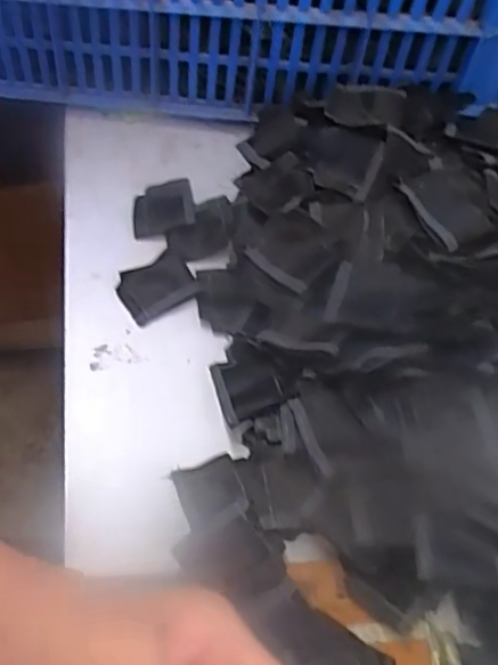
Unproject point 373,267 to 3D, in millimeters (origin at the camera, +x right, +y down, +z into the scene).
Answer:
(77, -43, 438)

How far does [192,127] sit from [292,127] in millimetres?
115

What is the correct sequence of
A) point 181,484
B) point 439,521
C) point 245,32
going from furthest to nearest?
point 245,32
point 181,484
point 439,521

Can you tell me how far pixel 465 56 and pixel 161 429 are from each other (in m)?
0.356

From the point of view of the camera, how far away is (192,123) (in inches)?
22.52

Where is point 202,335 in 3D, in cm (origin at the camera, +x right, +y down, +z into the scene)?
(-3.4, 0.1, 46.1)

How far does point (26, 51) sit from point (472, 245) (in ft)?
1.249

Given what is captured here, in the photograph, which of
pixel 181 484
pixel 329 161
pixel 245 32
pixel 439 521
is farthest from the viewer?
pixel 245 32

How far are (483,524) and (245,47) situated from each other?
14.74 inches

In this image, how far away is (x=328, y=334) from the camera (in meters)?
0.403

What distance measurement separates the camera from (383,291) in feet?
1.397

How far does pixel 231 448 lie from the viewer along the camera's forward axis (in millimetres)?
419

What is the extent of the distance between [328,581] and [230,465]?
82 millimetres

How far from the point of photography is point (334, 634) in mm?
356

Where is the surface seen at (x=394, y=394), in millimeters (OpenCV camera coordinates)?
(79, 33, 392)

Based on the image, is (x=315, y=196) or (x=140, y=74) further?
(x=140, y=74)

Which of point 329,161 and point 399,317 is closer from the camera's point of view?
point 399,317

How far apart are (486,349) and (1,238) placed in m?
0.783

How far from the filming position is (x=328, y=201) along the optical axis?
459 millimetres

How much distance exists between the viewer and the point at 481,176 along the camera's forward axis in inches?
18.69

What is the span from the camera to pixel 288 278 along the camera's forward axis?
43.1cm

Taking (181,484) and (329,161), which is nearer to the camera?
(181,484)

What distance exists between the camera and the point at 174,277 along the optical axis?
485 mm
